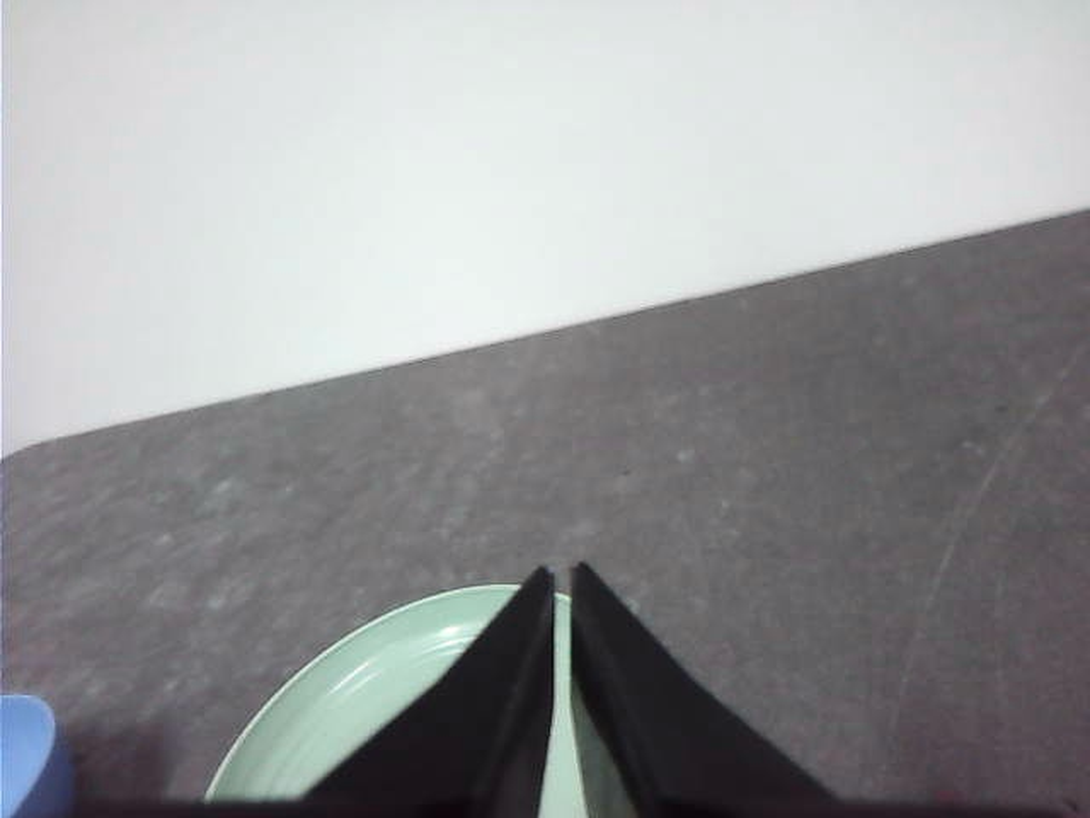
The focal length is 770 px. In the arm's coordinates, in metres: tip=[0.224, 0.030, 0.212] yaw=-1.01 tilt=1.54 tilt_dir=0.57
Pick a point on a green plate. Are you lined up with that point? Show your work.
Green plate: pixel (365, 708)
Going straight down, the gripper lands: below the picture
Offset right in the picture ≈ -0.161 m
Offset up in the picture ≈ 0.192 m
Picture right, in the arm's axes = (cos(yaw), sin(yaw)) = (cos(-1.01), sin(-1.01)) = (0.532, -0.847)
Picture up, in the arm's axes = (-sin(yaw), cos(yaw)) = (0.847, 0.532)
Move = offset right · picture right + offset up · picture up = -0.161 · (0.532, -0.847) + 0.192 · (0.847, 0.532) = (0.077, 0.239) m
Goal = tip + move = (0.224, 0.030) + (0.077, 0.239) = (0.301, 0.269) m
Length of the move = √(0.077² + 0.239²) = 0.251 m
Lined up (within 0.02 m)? 0.251 ≥ 0.02, so no
